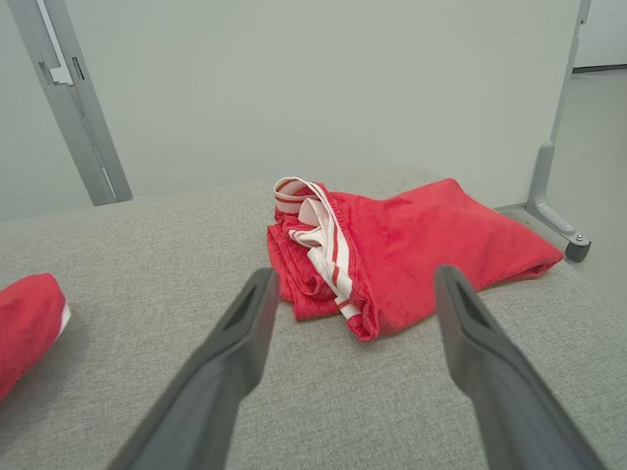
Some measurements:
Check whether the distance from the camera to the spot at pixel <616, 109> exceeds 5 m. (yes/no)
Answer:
No.
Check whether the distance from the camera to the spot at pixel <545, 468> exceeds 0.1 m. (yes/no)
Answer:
No.
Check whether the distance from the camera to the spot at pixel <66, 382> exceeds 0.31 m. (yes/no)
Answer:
No.
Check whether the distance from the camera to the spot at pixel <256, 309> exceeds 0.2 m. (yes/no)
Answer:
No.
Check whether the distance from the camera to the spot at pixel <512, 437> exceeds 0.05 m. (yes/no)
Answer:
Yes.
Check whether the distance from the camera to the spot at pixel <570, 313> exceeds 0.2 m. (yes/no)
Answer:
Yes.
